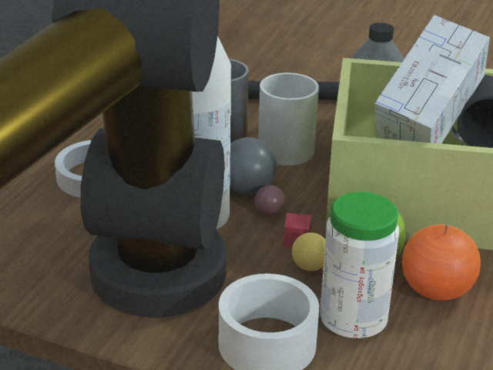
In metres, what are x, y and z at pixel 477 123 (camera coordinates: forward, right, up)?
(1.108, 0.267, 0.071)

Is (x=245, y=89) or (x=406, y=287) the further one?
(x=245, y=89)

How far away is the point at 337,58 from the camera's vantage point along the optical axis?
1435 mm

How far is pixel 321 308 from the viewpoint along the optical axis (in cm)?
92.2

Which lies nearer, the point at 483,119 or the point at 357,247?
the point at 357,247

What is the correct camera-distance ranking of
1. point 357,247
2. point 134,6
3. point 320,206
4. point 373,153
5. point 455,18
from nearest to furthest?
point 134,6, point 357,247, point 373,153, point 320,206, point 455,18

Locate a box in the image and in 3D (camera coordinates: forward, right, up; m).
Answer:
(432, 83), at (0.994, 0.193, 0.105)

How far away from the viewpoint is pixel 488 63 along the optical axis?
1431 mm

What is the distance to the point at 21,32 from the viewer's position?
3.22 m

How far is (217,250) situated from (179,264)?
4.8 cm

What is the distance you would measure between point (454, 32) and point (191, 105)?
327mm

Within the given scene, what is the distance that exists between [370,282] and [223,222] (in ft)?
0.80

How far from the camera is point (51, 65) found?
2.382 feet

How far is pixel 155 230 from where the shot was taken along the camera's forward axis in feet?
2.94

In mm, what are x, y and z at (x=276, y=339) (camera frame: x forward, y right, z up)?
(841, 26, -136)

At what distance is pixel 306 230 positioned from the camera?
3.343ft

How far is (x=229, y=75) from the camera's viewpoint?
0.98m

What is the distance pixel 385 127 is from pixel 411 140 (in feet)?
0.10
